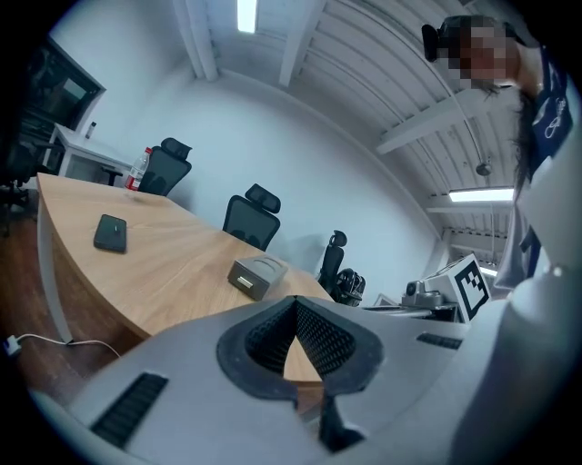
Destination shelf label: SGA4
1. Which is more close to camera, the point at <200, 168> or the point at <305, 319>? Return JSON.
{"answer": "point at <305, 319>"}
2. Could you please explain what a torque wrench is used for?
A torque wrench is used to tighten nuts and bolts to a specific torque.
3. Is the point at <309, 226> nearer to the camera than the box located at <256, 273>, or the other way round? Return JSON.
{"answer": "box located at <256, 273>"}
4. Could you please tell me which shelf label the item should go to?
SGA4
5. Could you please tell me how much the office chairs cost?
I'm sorry, but I can't tell the chairs' price from a photo.
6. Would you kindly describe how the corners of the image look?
Dark, with heavy vignetting
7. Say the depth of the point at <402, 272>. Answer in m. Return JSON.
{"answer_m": 2.35}
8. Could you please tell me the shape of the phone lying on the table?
Rectangular with rounded corners
